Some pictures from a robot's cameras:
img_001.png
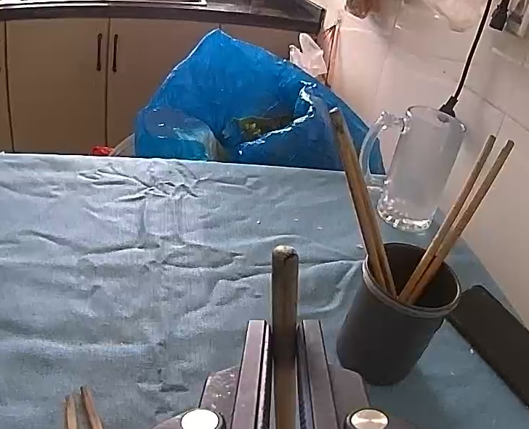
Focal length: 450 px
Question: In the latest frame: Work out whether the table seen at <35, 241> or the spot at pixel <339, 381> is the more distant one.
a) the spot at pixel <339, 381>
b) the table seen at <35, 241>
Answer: b

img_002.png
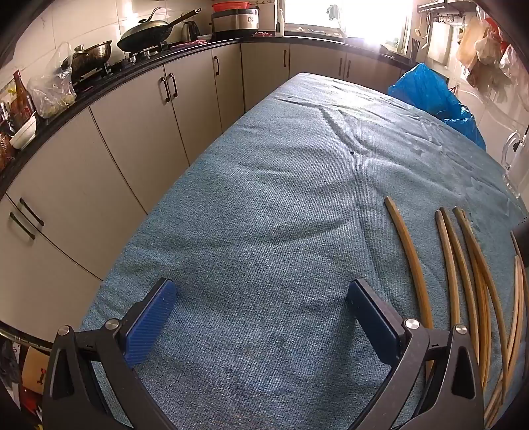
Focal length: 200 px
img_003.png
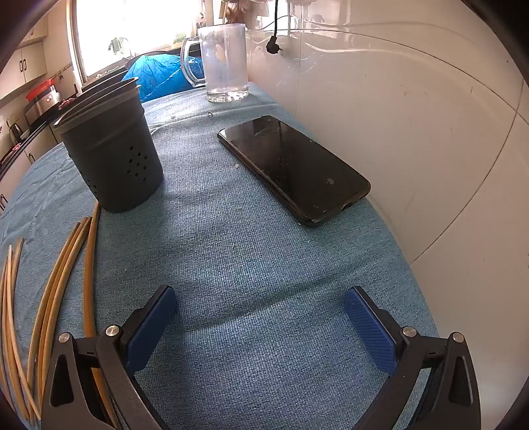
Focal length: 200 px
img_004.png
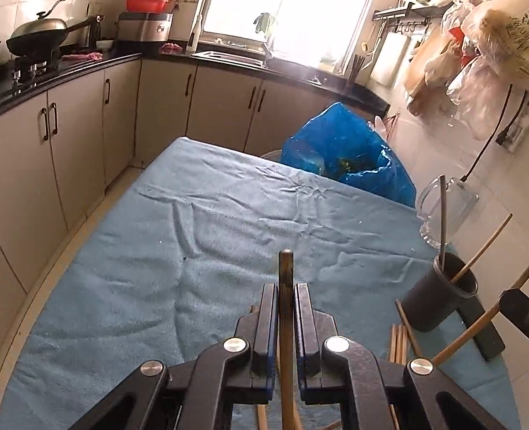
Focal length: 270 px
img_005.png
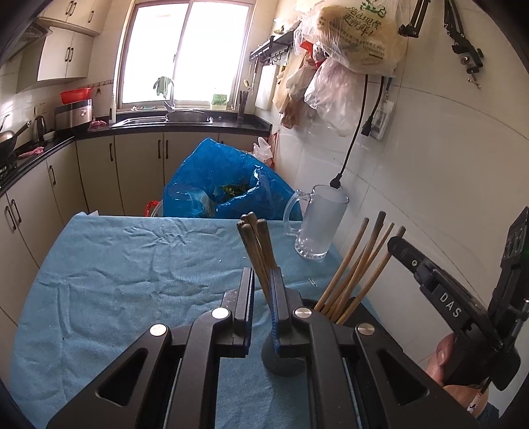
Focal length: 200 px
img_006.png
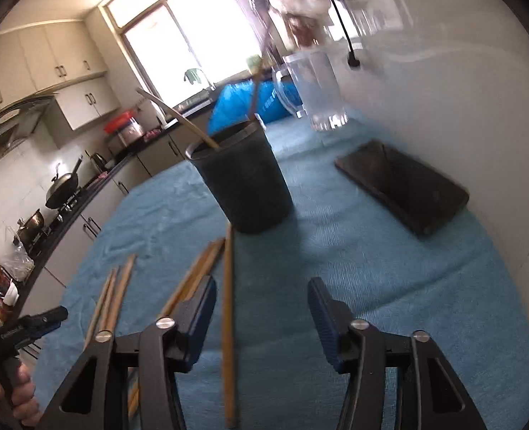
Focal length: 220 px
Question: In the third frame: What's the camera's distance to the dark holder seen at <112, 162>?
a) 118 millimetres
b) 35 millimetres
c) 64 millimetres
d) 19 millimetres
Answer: a

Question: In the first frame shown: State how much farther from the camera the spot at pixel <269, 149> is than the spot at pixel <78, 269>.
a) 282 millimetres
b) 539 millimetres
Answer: a

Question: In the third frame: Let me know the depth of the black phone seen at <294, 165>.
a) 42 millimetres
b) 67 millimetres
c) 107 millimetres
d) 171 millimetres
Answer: d

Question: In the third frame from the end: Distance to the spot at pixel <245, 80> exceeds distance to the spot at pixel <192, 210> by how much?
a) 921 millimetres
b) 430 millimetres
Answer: a

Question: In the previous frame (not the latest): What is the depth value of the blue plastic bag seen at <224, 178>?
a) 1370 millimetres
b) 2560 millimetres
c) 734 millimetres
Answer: c

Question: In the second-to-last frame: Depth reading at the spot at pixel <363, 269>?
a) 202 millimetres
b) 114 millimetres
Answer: a

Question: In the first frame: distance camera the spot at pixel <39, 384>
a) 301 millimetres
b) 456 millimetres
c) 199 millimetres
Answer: a

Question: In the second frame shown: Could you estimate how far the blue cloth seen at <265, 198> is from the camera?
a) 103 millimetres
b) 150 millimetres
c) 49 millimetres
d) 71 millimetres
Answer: b

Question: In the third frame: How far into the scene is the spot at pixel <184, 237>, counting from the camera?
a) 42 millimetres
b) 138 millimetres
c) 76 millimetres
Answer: b

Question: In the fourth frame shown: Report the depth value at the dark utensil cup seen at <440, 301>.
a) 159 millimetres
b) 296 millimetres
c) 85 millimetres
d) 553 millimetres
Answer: b

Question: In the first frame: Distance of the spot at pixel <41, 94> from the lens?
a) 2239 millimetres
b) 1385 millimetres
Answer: b

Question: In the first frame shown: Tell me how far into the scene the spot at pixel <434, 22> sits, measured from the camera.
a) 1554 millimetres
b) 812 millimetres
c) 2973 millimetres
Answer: b

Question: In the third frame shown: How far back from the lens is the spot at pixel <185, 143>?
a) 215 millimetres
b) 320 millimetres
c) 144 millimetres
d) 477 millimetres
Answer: a

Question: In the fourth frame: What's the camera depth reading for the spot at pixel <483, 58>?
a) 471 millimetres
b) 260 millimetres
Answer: a

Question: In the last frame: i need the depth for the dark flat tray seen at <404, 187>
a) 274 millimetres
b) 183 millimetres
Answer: b

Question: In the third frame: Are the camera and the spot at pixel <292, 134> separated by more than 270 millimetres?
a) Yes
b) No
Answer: b

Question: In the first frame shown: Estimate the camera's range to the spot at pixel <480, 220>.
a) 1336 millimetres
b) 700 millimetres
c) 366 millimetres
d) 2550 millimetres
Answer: b

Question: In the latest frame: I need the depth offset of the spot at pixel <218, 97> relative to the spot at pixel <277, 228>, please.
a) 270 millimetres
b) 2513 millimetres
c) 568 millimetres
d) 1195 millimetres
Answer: d

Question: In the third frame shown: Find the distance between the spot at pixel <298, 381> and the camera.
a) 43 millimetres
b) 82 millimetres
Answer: b

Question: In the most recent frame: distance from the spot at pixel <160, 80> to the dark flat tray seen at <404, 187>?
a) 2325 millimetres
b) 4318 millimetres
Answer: a

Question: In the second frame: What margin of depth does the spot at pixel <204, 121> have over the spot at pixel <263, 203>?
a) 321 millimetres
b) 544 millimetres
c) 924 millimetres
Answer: c

